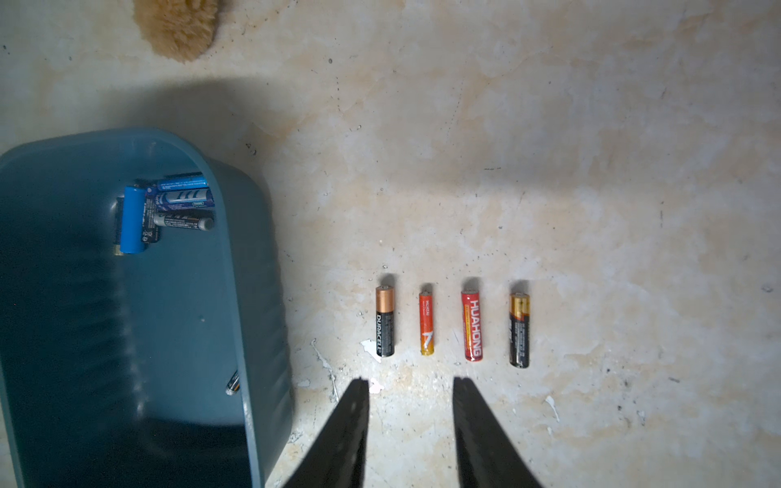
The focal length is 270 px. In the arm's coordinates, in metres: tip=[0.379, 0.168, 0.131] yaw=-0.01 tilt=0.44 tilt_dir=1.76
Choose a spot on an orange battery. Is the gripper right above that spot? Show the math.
Orange battery: at (427, 300)
Where the gripper would land: (417, 309)
Gap right in the picture ≈ 0.007 m
Gap up in the picture ≈ 0.006 m
Picture right, in the arm's axes = (cos(yaw), sin(yaw)) = (cos(-0.01), sin(-0.01)) = (1.000, -0.010)
Picture up, in the arm's axes = (-sin(yaw), cos(yaw)) = (0.010, 1.000)
Move = gap right × picture right + gap up × picture up = 0.007 × (1.000, -0.010) + 0.006 × (0.010, 1.000) = (0.007, 0.006) m
Goal = tip + move = (0.379, 0.168) + (0.007, 0.006) = (0.386, 0.174) m
Distance to move = √(0.007² + 0.006²) = 0.009 m
Lined up (within 0.02 m)? 0.009 < 0.02, so yes
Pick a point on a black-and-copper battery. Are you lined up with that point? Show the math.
Black-and-copper battery: at (383, 290)
Where the gripper would land: (417, 309)
Gap right in the picture ≈ -0.025 m
Gap up in the picture ≈ 0.013 m
Picture right, in the arm's axes = (cos(yaw), sin(yaw)) = (cos(-0.01), sin(-0.01)) = (1.000, -0.010)
Picture up, in the arm's axes = (-sin(yaw), cos(yaw)) = (0.010, 1.000)
Move = gap right × picture right + gap up × picture up = -0.025 × (1.000, -0.010) + 0.013 × (0.010, 1.000) = (-0.025, 0.013) m
Goal = tip + move = (0.379, 0.168) + (-0.025, 0.013) = (0.354, 0.181) m
Distance to move = √((-0.025)² + 0.013²) = 0.028 m
Lined up (within 0.02 m)? 0.028 ≥ 0.02, so no
